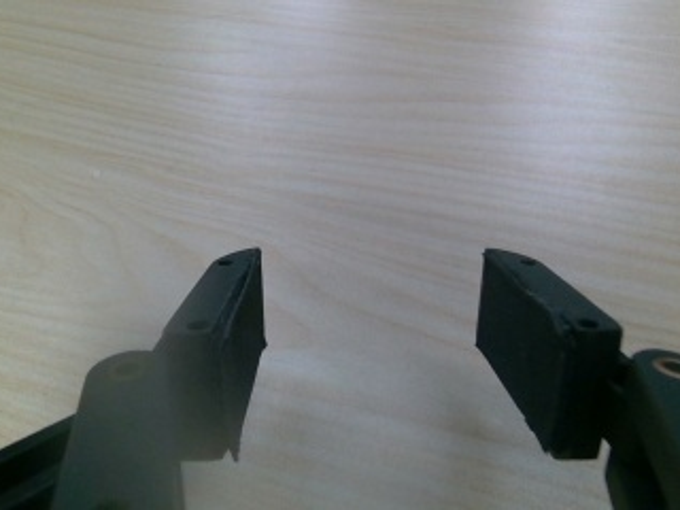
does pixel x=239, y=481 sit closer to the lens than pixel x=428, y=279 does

Yes.

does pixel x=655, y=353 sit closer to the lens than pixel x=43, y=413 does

Yes.

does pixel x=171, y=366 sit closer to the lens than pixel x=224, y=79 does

Yes.

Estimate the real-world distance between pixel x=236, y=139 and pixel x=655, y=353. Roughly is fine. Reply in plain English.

The segment joining pixel x=236, y=139 and pixel x=655, y=353 has a length of 16 cm.

